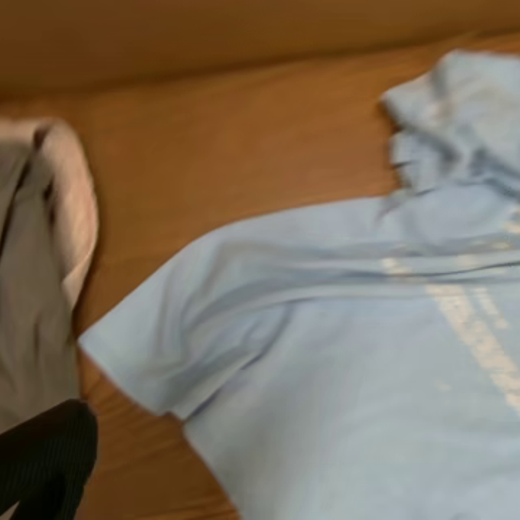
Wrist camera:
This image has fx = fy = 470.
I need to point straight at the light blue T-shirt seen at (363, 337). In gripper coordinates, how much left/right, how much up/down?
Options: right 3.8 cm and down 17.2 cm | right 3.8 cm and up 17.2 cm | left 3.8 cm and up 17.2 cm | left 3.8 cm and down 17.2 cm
right 3.8 cm and down 17.2 cm
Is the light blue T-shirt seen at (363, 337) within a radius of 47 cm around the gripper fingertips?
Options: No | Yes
Yes
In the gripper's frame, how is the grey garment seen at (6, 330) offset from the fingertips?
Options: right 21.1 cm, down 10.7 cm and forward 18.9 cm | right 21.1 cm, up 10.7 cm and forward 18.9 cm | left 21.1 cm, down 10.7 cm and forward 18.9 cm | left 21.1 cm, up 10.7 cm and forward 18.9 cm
left 21.1 cm, down 10.7 cm and forward 18.9 cm
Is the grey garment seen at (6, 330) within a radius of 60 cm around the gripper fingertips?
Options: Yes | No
Yes
